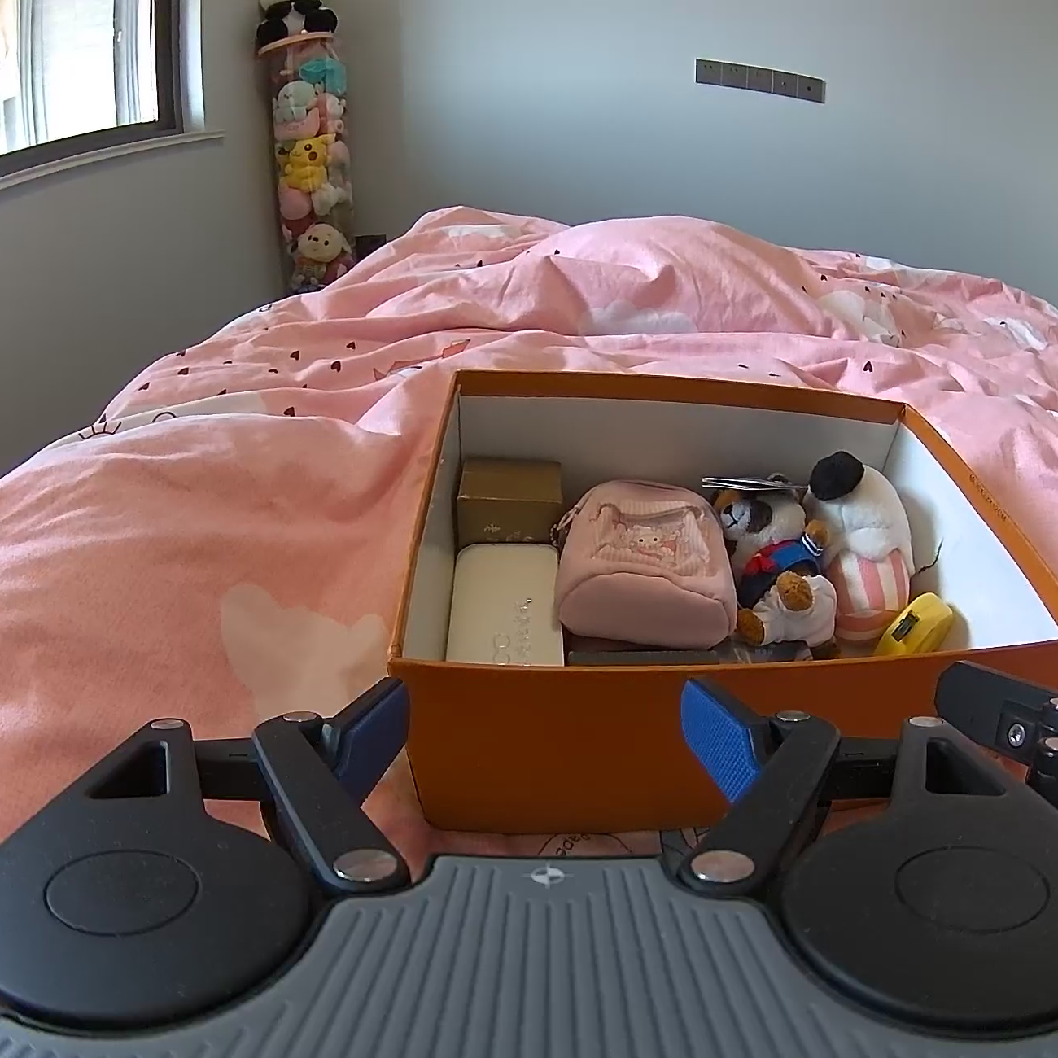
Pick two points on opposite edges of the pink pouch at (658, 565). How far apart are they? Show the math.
True size ≈ 8.7 cm
Edge pixels: (561, 553), (730, 575)
Size in the image = √((730 − 561)² + (575 − 553)²) = 170 px
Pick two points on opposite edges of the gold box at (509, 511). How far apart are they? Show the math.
True size ≈ 5.1 cm
Edge pixels: (509, 458), (509, 542)
Size in the image = 542 − 458 = 84 px
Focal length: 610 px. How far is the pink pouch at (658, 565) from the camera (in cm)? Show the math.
Depth = focal length × true size ÷ size in the image = 610 × 8.7 ÷ 170 = 31.2 cm
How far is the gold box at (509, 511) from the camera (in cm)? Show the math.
Depth = focal length × true size ÷ size in the image = 610 × 5.1 ÷ 84 = 37.0 cm
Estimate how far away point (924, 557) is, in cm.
33.0
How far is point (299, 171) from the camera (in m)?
1.624
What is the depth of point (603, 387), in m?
0.346
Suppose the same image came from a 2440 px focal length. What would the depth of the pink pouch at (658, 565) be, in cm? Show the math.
Depth = focal length × true size ÷ size in the image = 2440 × 8.7 ÷ 170 = 124.9 cm
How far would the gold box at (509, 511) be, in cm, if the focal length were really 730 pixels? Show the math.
Depth = focal length × true size ÷ size in the image = 730 × 5.1 ÷ 84 = 44.3 cm
